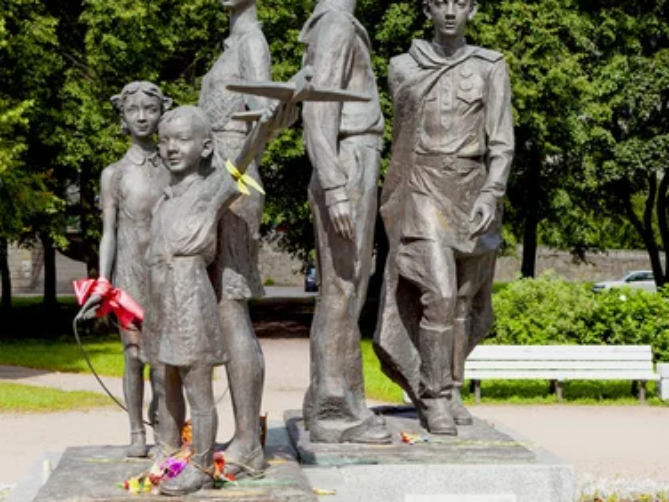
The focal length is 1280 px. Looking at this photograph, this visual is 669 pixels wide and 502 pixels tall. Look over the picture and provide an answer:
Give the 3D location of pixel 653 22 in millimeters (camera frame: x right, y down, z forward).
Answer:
(6266, -4490, 25248)

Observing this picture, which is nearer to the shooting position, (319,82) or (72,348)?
(319,82)

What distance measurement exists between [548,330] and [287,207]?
9.66 m

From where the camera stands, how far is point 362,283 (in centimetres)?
691

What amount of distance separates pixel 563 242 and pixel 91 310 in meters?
21.9

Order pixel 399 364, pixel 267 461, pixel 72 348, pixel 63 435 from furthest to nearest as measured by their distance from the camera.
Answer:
pixel 72 348 → pixel 63 435 → pixel 399 364 → pixel 267 461

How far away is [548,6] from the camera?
23443 mm

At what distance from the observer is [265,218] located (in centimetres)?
2607

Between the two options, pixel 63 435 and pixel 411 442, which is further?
pixel 63 435

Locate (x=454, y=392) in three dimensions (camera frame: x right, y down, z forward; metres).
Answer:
(0.68, 0.81, 7.38)

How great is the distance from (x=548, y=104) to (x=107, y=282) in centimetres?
1813

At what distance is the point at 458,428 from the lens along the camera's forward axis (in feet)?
23.3

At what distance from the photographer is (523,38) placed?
23.5 metres

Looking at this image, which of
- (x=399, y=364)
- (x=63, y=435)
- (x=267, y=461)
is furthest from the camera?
(x=63, y=435)

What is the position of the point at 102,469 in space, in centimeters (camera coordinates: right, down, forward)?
(-110, 104, 610)

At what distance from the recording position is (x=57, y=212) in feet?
83.1

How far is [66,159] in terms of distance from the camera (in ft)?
78.4

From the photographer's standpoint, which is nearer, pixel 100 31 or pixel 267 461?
pixel 267 461

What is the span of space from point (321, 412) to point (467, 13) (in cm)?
237

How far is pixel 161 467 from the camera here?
18.3 ft

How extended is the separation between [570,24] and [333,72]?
17.3 m

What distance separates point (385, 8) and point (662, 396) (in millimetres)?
10936

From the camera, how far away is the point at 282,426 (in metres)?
8.19
